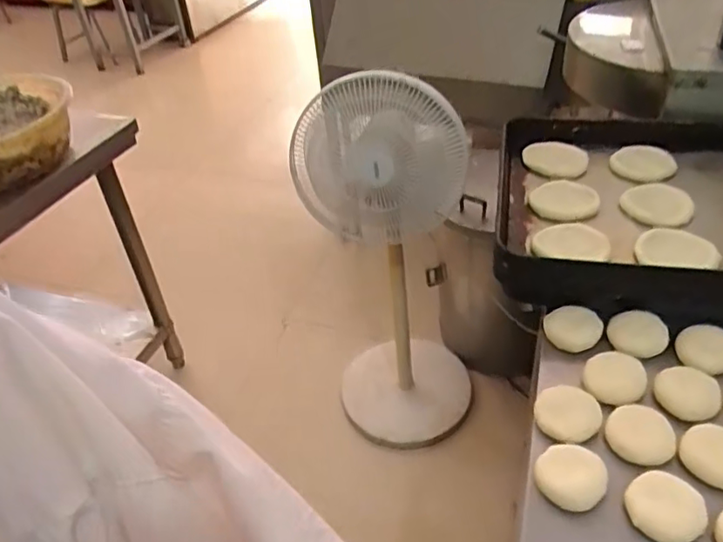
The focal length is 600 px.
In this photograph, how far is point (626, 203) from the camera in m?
0.863

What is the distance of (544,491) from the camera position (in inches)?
23.03

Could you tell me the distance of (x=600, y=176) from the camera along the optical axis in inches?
37.56

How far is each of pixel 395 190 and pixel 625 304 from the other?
1.834 ft

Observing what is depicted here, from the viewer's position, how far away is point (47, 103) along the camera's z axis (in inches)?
54.49

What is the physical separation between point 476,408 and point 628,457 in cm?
104.6

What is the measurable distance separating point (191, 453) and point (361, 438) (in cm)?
143.8

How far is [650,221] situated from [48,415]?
83.5 cm

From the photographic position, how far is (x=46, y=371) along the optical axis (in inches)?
8.19

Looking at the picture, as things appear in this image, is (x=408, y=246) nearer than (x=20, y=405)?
No

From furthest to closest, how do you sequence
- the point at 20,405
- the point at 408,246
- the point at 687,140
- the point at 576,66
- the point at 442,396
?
the point at 442,396 > the point at 408,246 > the point at 576,66 > the point at 687,140 > the point at 20,405

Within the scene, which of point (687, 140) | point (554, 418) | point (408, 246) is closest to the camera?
point (554, 418)

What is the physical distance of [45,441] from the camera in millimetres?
203

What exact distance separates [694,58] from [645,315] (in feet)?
1.926

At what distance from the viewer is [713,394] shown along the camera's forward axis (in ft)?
2.120

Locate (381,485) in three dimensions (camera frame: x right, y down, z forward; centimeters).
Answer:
(5.6, 56.1, 157.4)

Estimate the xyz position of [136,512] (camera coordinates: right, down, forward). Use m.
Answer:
(-0.081, 0.087, 0.223)

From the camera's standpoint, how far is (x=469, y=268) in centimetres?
152.4

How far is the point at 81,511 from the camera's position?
20.7 cm

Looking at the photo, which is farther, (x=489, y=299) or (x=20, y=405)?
(x=489, y=299)

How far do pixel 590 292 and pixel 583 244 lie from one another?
0.290ft

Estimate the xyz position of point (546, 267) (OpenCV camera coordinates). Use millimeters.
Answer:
(234, -4, 742)
